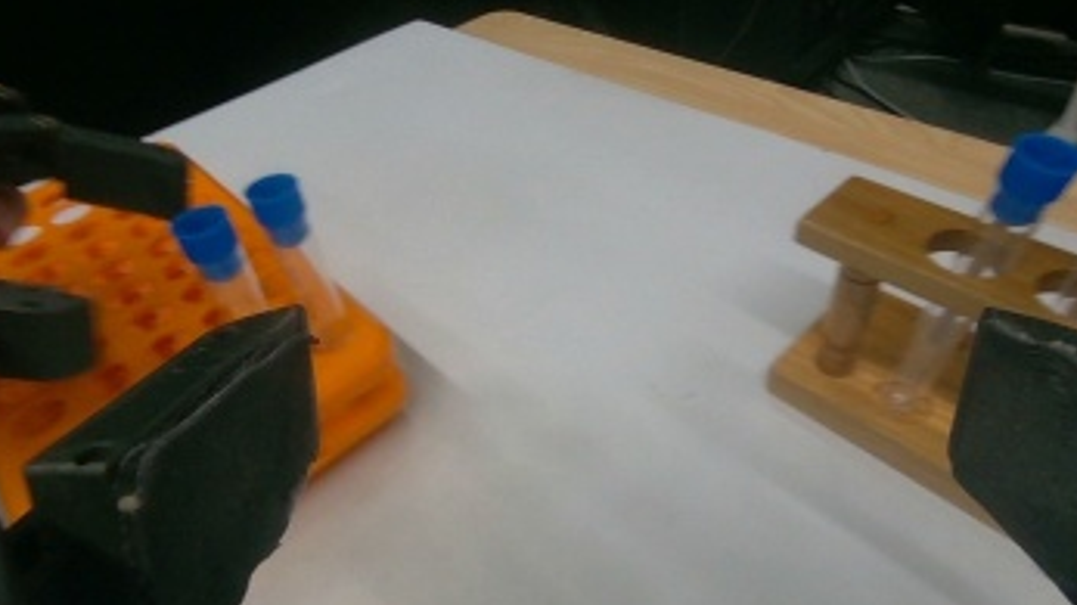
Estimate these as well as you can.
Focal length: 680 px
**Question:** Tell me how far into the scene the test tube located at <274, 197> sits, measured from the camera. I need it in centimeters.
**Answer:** 20.4

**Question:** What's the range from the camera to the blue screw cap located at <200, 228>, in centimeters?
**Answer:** 19.2

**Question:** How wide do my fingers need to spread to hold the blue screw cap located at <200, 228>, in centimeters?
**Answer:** 1.4

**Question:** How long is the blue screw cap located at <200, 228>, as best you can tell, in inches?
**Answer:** 0.9

